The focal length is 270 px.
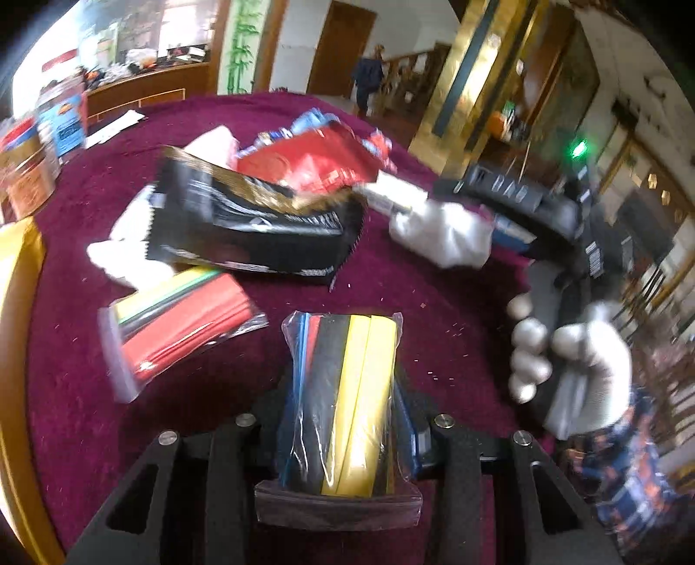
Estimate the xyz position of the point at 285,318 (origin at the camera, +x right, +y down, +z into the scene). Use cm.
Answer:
(-3.7, 1.2, 16.7)

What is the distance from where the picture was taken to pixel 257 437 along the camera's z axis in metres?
0.074

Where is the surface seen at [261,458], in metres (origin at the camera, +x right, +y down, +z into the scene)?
(-0.024, 0.046, 0.065)

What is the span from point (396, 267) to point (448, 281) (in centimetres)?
5.1

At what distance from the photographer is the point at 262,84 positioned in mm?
921

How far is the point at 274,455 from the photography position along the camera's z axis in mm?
67

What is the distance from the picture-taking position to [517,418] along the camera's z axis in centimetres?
15.8

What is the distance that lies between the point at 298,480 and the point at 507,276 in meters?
0.291

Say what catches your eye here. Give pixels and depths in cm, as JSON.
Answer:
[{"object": "striped packet", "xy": [343, 400], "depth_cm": 9.8}]

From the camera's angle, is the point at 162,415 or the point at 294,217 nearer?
the point at 162,415

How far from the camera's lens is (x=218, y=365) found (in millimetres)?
136

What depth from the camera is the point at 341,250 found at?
186 mm

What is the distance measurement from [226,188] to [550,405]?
0.868 feet

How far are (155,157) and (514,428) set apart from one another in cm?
49.1

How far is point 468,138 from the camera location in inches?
65.33

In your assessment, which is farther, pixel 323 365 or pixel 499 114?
pixel 499 114

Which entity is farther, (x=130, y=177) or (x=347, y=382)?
(x=130, y=177)

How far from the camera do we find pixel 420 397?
93 millimetres
